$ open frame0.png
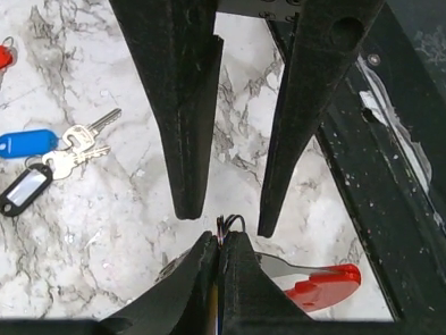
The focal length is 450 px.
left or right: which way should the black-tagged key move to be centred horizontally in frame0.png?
right

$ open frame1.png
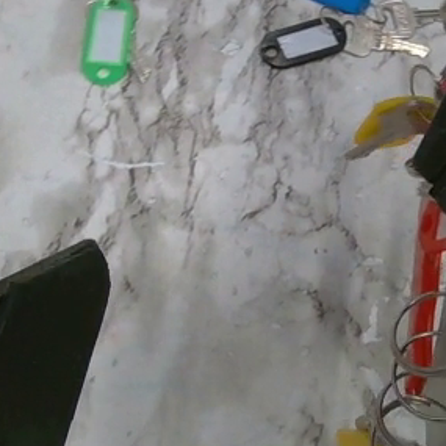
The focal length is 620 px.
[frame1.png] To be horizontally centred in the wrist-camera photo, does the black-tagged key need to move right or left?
left

